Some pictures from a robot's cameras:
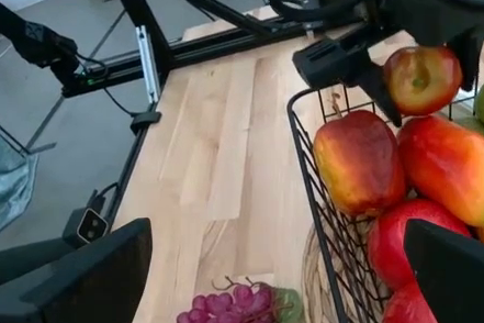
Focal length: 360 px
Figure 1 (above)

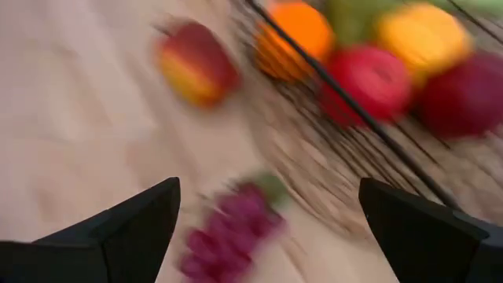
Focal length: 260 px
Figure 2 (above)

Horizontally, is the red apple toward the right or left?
right
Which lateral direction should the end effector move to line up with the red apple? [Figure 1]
right
